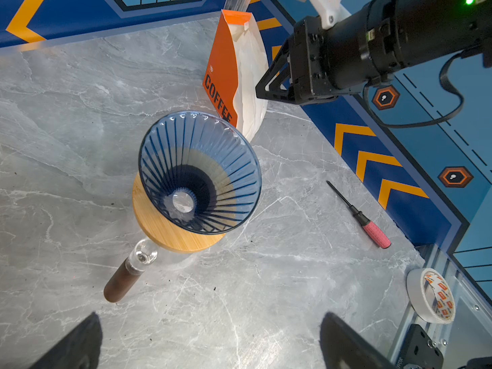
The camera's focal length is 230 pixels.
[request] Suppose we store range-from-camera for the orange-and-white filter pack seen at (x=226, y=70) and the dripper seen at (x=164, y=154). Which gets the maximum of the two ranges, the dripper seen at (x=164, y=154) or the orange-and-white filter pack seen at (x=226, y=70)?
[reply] The orange-and-white filter pack
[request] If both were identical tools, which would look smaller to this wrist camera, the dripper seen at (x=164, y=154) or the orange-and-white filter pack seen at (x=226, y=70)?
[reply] The orange-and-white filter pack
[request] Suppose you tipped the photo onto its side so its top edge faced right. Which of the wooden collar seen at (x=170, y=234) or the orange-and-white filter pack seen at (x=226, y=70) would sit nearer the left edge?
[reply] The wooden collar
